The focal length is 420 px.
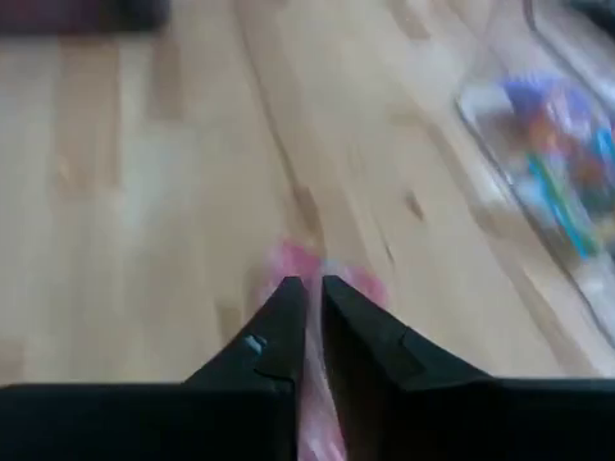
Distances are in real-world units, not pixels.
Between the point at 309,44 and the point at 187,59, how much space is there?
101 mm

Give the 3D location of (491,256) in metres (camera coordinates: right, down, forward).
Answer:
(0.107, 0.015, 0.249)

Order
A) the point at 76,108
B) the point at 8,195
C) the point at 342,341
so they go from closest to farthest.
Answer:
the point at 342,341 < the point at 8,195 < the point at 76,108

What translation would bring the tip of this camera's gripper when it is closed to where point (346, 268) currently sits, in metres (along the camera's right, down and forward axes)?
(0.017, 0.003, 0.121)

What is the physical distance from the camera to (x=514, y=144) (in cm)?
30.3

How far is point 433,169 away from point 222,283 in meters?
0.160

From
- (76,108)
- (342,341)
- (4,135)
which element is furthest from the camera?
(76,108)

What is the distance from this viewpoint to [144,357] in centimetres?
18.7

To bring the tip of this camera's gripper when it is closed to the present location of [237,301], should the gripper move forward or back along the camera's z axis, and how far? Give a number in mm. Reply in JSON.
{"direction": "forward", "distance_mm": 100}

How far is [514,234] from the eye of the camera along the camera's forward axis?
261mm

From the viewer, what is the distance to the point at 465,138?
30.4cm

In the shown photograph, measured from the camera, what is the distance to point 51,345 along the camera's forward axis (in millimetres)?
183

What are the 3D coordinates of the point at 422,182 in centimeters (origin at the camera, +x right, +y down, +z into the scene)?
(7.4, -3.1, 27.4)

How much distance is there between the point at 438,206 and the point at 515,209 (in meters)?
0.052

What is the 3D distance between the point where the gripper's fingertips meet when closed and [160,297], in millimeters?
123

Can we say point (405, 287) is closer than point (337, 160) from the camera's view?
Yes

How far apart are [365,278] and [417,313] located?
3.2 centimetres

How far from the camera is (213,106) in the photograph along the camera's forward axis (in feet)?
0.937

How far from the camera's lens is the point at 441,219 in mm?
259

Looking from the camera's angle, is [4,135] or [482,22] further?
[482,22]

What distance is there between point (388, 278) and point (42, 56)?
28.7cm

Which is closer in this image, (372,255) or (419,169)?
(372,255)

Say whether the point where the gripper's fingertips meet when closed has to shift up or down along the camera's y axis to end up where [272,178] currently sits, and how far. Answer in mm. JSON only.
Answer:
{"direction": "up", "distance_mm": 50}

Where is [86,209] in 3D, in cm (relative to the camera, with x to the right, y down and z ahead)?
(-12.4, -1.2, 22.5)

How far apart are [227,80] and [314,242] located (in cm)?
15.0

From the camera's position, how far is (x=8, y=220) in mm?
214

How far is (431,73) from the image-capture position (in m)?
0.343
